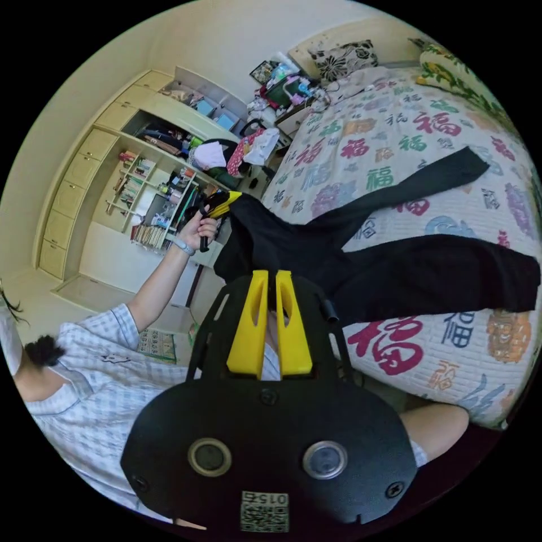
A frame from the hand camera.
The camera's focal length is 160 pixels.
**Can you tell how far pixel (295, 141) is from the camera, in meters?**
Roughly 0.940 meters.

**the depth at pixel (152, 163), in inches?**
About 68.8 inches.

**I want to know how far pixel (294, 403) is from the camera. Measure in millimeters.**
The depth is 43 millimeters.

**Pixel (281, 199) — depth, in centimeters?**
The depth is 77.9 centimeters.

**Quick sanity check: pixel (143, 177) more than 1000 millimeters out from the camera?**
yes

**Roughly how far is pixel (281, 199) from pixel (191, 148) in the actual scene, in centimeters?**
Around 224.7 centimeters.

